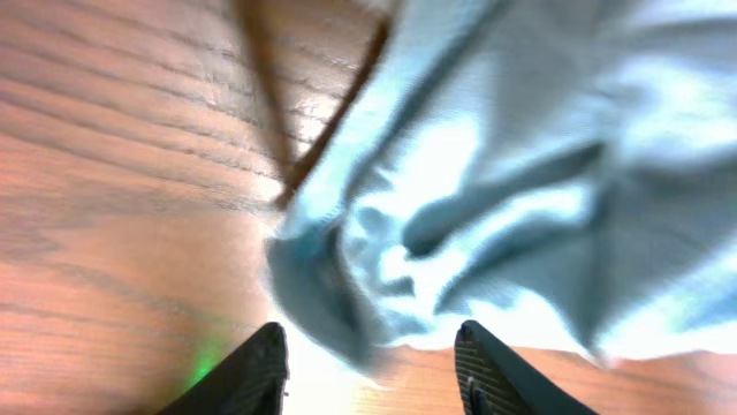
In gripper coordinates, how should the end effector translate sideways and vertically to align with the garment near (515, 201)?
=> right by 4.4 centimetres and up by 2.4 centimetres
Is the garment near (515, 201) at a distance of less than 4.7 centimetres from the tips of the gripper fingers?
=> no
